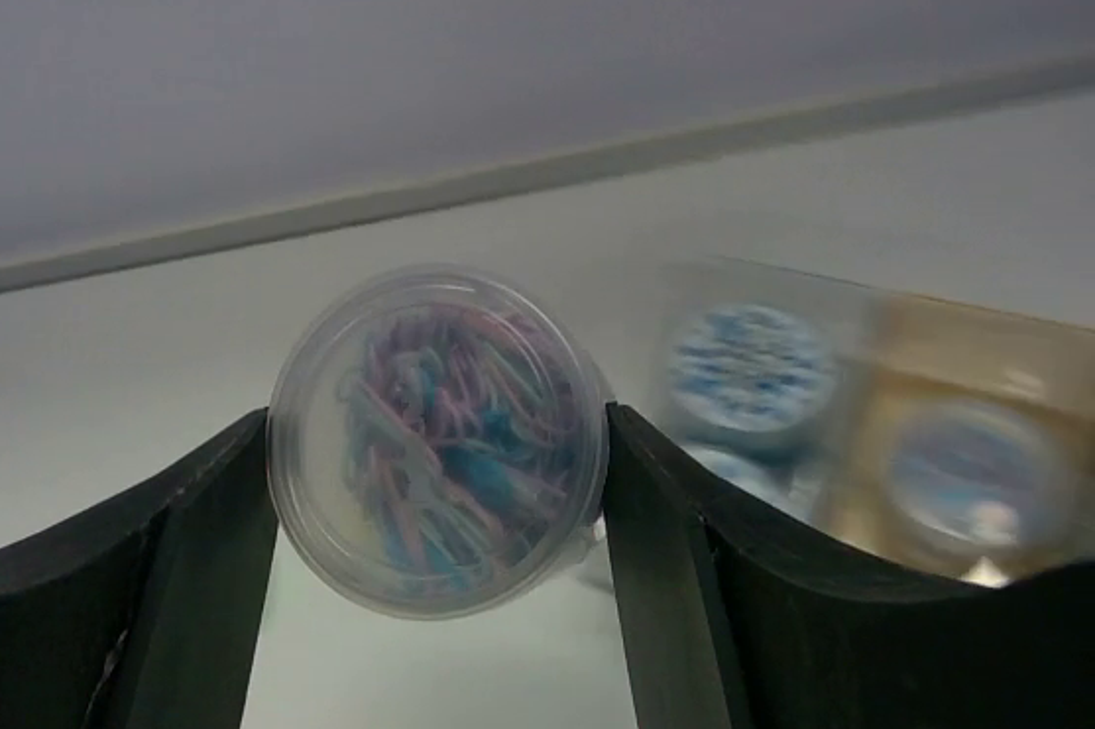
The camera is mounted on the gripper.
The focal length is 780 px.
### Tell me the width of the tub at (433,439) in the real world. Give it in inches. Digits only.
2.3

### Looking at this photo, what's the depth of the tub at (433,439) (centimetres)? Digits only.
13.2

